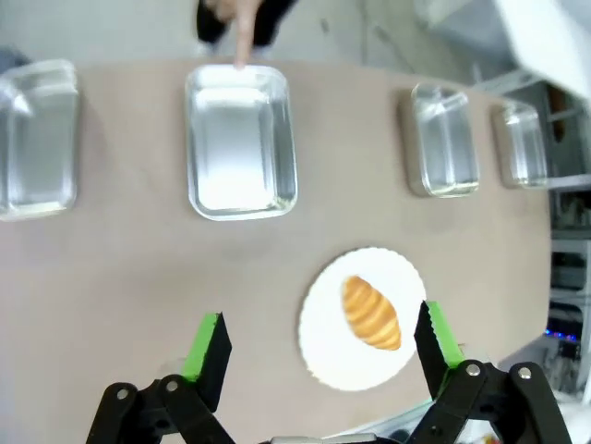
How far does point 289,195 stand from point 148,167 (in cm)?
18.4

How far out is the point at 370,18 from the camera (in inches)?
61.61

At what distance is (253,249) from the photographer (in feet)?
1.446

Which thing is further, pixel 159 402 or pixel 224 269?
pixel 224 269

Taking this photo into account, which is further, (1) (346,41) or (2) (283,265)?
(1) (346,41)

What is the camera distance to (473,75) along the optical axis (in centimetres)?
182.7

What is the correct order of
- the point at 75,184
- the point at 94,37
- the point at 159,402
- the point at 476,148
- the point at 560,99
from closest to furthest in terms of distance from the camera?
the point at 159,402 → the point at 75,184 → the point at 476,148 → the point at 94,37 → the point at 560,99

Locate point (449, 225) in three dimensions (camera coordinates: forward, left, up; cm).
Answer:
(55.8, -27.6, 0.3)

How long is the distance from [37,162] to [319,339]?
1.513 ft

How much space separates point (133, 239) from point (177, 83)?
21.4cm

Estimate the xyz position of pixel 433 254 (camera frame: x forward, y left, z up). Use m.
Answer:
(0.544, -0.238, -0.048)

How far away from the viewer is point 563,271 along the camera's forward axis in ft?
6.221

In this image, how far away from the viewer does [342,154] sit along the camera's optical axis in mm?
487

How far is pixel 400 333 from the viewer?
482mm

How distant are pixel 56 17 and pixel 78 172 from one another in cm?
141.7

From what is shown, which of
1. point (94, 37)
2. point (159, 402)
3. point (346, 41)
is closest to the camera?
point (159, 402)

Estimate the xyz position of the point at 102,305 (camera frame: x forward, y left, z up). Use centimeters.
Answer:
(37.2, 24.7, -10.1)

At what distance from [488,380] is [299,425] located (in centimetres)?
46.4

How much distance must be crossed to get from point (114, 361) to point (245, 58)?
42.1 centimetres

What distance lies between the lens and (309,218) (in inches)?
18.44

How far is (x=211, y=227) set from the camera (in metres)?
0.423

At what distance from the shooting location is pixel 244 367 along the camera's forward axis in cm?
43.5
